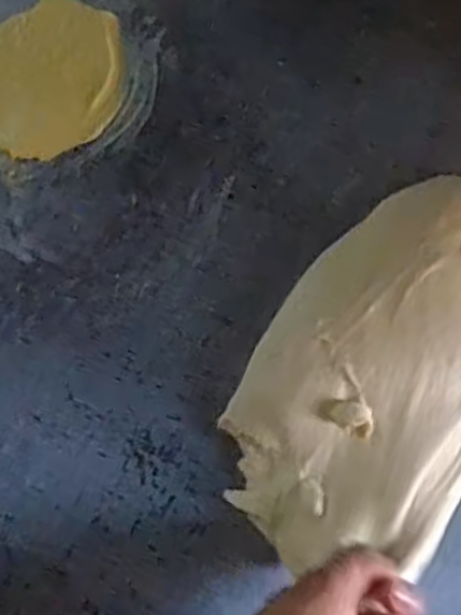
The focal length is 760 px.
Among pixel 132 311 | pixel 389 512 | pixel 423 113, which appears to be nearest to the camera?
pixel 389 512

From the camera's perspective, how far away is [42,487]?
1.489ft

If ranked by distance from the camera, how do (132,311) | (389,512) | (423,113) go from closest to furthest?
(389,512), (132,311), (423,113)

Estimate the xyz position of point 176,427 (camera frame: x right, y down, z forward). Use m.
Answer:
(-0.034, 0.074, 0.472)

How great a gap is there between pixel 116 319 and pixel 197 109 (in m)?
0.161

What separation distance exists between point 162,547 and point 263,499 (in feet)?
0.219

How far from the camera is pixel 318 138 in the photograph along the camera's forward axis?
1.772 feet

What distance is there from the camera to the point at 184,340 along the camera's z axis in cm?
48.5

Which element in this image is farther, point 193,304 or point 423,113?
point 423,113

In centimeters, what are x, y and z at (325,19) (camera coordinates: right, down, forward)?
(7.1, -21.6, 56.7)

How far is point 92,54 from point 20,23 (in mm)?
62

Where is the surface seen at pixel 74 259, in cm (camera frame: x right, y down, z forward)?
(-10.2, -3.1, 48.9)

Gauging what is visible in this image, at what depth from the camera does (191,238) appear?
19.80 inches

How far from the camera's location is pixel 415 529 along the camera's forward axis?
1.395 ft

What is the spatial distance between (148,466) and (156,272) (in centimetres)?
12.3

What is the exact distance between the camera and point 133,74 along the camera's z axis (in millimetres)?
528

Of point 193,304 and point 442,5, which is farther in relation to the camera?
point 442,5

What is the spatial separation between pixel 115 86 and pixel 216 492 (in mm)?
282

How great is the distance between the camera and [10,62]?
52.2cm

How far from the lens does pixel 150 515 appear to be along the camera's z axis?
459 millimetres

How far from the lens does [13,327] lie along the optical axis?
475 mm

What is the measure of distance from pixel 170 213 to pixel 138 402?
128 millimetres
